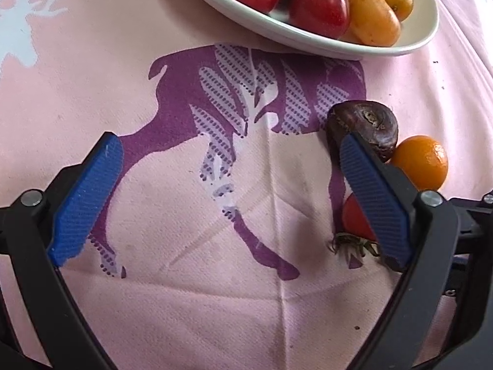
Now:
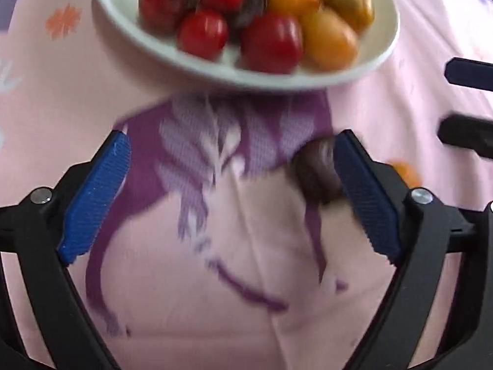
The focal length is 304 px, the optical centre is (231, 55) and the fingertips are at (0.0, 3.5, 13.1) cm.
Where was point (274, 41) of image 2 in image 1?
[323, 5]
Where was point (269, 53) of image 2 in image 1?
[317, 16]
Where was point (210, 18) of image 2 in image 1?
out of view
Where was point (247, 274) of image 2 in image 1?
[263, 230]
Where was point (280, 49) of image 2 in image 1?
[328, 14]
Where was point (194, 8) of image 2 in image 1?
out of view
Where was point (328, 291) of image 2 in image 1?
[342, 264]
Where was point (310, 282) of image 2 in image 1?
[325, 250]
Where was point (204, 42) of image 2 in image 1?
out of view
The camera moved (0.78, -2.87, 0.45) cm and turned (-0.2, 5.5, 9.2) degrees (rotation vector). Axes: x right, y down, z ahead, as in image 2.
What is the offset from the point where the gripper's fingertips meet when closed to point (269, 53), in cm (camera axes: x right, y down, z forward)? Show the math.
In image 1: (317, 16)
Lens distortion: small
Without the rotation = (317, 16) rotated by (0.2, -5.5, -9.2) degrees = (279, 5)
Parallax in y = 5 - 53 = -48 px
Pixels from centre = 5 - 55 = -50 px
Depth = (focal length * move down - pixels from centre * move ahead) / parallax = (304 * (-2.87) - (-50) * 0.45) / (-48) = (-872.48 - (-22.5)) / (-48) = -849.98 / (-48) = 17.7 cm
Right of the camera = (x - centre x) * depth / focal length = (269 - 231) * 17.7 / 304 = 2.2 cm
Down from the camera = (y - centre y) * depth / focal length = (53 - 55) * 17.7 / 304 = -0.1 cm
From the fingertips = (right, down, depth) - fingertips = (2.2, -0.1, 17.7) - (0.0, 3.5, 13.1) = (2.2, -3.6, 4.6) cm
Between the fingers? no
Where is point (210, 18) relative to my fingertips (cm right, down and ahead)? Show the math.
In image 1: out of view, so can't triangulate
Depth ≈ 17.8 cm
Right of the camera = (x - centre x) * depth / focal length = (210 - 231) * 17.8 / 304 = -1.2 cm
Down from the camera = (y - centre y) * depth / focal length = (18 - 55) * 17.8 / 304 = -2.2 cm
From the fingertips = (right, down, depth) - fingertips = (-1.2, -2.2, 17.8) - (0.0, 3.5, 13.1) = (-1.2, -5.7, 4.7) cm
Between the fingers? no
